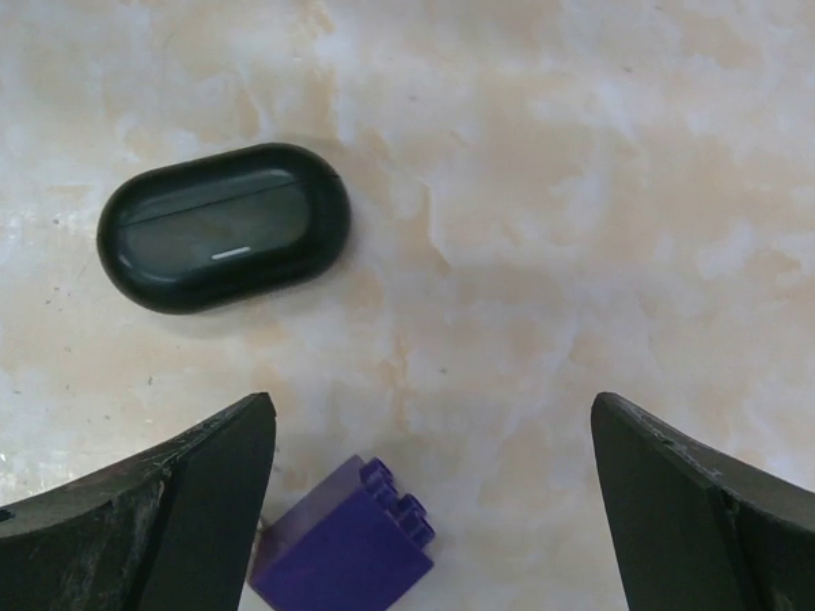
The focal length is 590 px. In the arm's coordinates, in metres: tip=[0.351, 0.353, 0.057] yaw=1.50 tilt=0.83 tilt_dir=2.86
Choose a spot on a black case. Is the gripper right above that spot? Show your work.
Black case: at (223, 227)
Spot straight below the gripper: (406, 386)
Gap right in the image ≈ -0.051 m
Gap up in the image ≈ 0.046 m
Image right, in the arm's axes = (cos(yaw), sin(yaw)) = (cos(1.50), sin(1.50)) = (0.071, 0.997)
Image up, in the arm's axes = (-sin(yaw), cos(yaw)) = (-0.997, 0.071)
Move = gap right · image right + gap up · image up = -0.051 · (0.071, 0.997) + 0.046 · (-0.997, 0.071) = (-0.049, -0.048) m
Target = tip + move = (0.351, 0.353) + (-0.049, -0.048) = (0.302, 0.305) m
Distance to move = √((-0.049)² + (-0.048)²) = 0.069 m
Lined up (within 0.02 m)? 0.069 ≥ 0.02, so no
